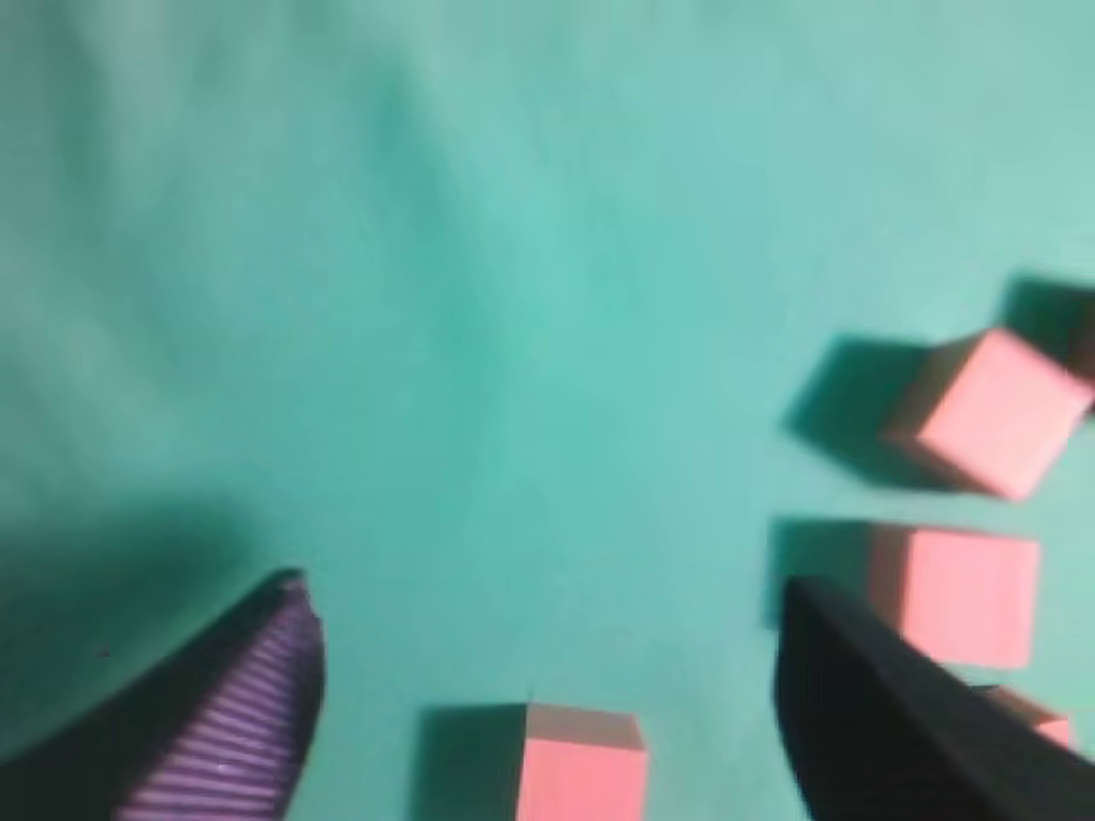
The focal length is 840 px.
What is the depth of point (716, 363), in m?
0.230
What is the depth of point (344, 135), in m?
0.236
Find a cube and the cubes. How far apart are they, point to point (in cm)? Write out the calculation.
Cube: at (580, 763), depth ≈ 19.9 cm
Cubes: at (953, 592), depth ≈ 19.7 cm
Difference across the image ≈ 9.6 cm
Depth difference = 19.9 - 19.7 = 0.2 cm
Distance = √(difference across the image² + depth difference²) = √(9.6² + 0.2²) = 9.6 cm
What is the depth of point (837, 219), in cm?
23.1
